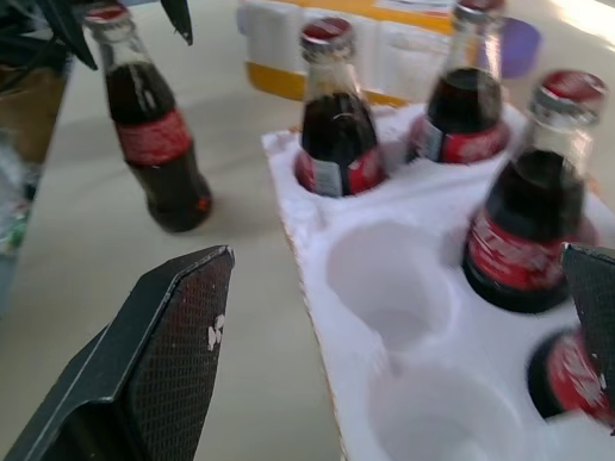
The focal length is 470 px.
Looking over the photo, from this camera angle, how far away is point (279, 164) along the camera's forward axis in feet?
1.00

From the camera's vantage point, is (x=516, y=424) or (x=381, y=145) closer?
(x=516, y=424)

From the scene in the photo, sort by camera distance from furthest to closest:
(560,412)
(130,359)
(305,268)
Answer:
(305,268), (560,412), (130,359)

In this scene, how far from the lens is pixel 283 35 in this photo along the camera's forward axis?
50.5cm

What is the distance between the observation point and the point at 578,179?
8.18 inches

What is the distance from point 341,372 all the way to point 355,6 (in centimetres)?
38.4

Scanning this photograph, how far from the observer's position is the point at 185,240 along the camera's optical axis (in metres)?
0.41

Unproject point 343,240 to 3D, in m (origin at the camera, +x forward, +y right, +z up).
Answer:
(0.261, 0.020, -0.005)

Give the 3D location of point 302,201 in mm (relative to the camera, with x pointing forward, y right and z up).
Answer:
(272, -3, 17)

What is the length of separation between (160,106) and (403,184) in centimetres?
17.7

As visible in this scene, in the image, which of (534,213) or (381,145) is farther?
(381,145)

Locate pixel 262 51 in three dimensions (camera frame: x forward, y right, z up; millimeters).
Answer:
(531, -50, 202)

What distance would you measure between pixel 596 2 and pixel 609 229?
61.7cm

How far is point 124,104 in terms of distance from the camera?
0.32 meters

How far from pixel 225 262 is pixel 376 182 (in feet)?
0.67

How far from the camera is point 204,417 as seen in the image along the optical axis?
79 millimetres

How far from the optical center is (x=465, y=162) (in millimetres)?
296

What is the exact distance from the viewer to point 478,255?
0.24 m

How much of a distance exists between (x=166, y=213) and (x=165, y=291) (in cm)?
33.4

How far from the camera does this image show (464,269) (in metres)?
0.26

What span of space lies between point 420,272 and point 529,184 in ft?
0.27

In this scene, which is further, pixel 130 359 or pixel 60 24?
pixel 60 24

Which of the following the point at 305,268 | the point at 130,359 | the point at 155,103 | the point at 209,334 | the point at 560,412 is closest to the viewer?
the point at 130,359
